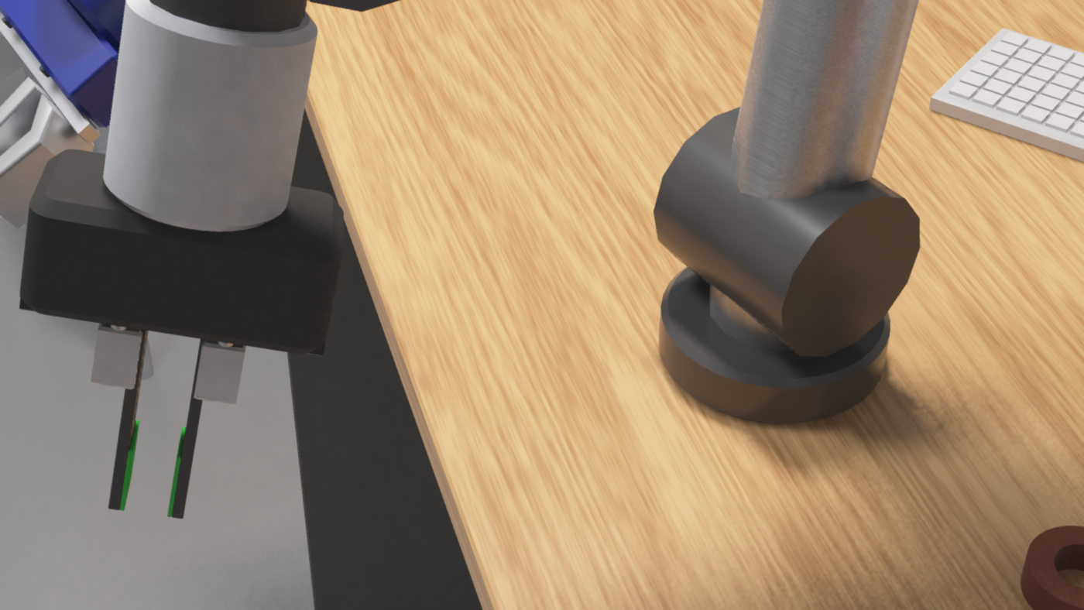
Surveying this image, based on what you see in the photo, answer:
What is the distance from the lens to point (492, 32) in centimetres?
137.7

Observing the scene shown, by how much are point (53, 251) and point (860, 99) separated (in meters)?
0.512

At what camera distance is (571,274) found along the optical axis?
3.691 ft

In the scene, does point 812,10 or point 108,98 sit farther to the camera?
point 812,10

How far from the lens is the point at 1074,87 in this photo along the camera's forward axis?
129.0cm

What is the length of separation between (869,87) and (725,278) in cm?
13.9

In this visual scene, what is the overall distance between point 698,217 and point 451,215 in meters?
0.243

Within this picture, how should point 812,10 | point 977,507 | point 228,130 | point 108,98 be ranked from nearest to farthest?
point 228,130 < point 108,98 < point 812,10 < point 977,507

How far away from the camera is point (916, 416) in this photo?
1.018 m

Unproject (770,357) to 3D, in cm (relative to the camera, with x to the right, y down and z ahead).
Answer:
(13.3, 3.1, 100.5)

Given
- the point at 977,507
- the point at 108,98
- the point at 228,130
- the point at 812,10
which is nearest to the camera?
the point at 228,130

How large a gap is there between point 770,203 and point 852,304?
82 millimetres

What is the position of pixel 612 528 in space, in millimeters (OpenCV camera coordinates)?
(38, 123, 943)

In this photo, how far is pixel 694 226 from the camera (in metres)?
0.990

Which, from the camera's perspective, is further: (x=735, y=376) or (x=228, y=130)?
(x=735, y=376)

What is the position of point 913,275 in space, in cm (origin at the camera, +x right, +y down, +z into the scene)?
(24.4, -2.0, 112.8)

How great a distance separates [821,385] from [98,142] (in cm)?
138.1

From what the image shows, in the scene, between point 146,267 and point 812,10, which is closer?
point 146,267

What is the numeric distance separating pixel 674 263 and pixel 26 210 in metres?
0.569

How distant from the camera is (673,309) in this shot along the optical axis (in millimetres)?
1040

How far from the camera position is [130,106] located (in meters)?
0.518

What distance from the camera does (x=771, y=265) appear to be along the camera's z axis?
0.945 m

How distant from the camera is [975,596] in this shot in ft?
2.973
